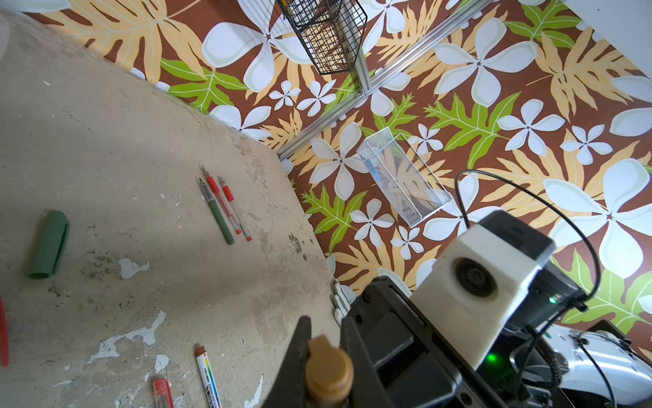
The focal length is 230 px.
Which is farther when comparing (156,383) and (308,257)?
(308,257)

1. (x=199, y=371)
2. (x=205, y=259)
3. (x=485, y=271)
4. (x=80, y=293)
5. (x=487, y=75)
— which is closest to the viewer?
(x=485, y=271)

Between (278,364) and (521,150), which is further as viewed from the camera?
(521,150)

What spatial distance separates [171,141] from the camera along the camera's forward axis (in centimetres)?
39.6

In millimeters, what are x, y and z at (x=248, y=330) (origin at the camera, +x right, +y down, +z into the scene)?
(-113, 179, 340)

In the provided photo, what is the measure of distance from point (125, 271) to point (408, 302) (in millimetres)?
281

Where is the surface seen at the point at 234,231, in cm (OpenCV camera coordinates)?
(-16.6, 5.1, 42.2)

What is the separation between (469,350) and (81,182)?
378 millimetres

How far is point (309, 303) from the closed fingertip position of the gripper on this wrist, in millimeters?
457

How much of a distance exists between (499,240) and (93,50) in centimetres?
58.9

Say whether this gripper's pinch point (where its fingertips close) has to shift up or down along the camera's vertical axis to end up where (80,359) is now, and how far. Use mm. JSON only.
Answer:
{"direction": "down", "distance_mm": 69}

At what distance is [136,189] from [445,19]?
36.03 inches

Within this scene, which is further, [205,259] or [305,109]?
[305,109]

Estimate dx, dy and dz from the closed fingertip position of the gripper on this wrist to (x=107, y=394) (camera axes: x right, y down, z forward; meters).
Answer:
(-0.179, 0.098, 0.093)

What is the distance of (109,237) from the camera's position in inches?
9.61

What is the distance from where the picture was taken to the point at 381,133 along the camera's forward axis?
691 mm

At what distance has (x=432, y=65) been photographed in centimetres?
75.0

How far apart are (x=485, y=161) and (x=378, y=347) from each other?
0.712 metres

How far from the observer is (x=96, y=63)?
343 millimetres

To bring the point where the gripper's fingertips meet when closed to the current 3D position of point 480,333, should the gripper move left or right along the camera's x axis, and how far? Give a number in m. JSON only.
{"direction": "right", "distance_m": 0.082}

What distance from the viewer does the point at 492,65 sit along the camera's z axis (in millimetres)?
684

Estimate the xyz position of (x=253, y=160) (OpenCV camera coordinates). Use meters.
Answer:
(-0.198, -0.108, 0.639)

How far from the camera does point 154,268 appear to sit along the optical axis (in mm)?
269

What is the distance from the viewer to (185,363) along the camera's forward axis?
0.247 metres

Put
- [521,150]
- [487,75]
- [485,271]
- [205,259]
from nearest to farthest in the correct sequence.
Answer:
[485,271] < [205,259] < [521,150] < [487,75]

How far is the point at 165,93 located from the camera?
0.450 meters

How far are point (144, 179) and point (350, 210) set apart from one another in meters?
0.594
